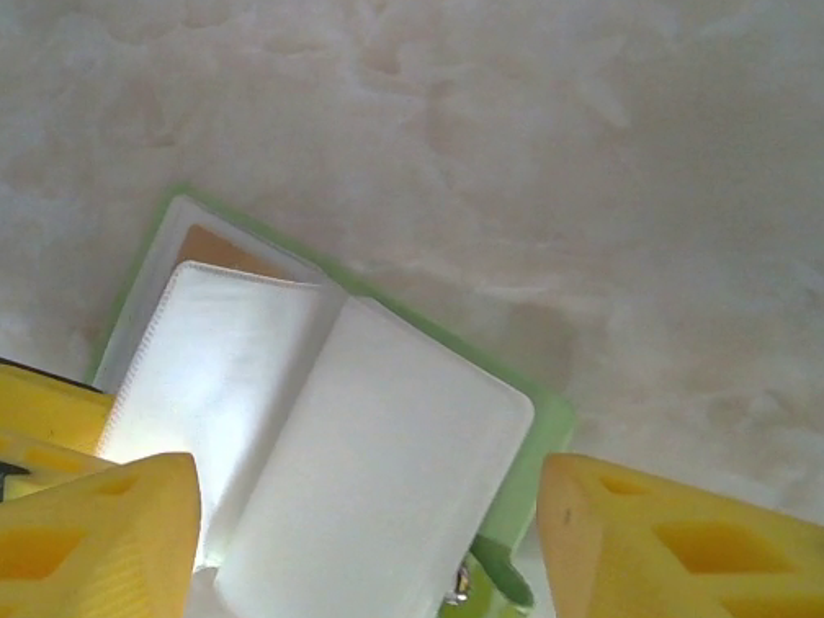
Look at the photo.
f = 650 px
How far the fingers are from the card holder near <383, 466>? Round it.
8 cm
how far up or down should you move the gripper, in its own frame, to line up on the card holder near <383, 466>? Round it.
5 cm down
